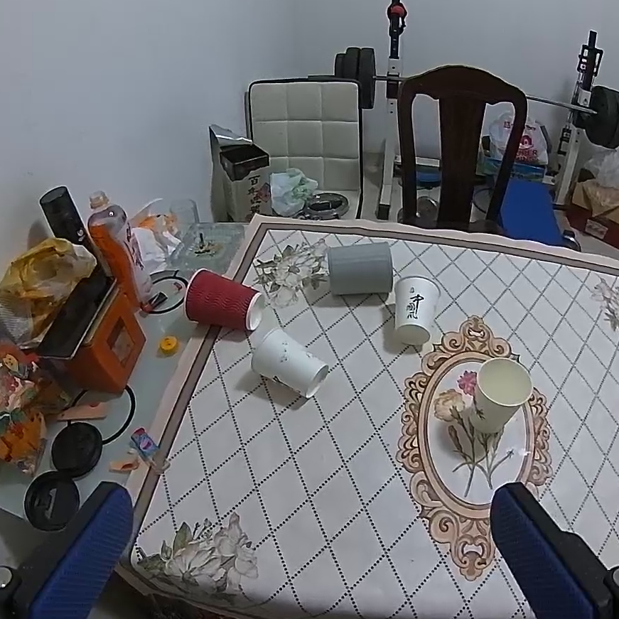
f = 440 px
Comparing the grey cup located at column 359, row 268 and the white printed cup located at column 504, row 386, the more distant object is the grey cup.
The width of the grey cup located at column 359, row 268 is 103 mm.
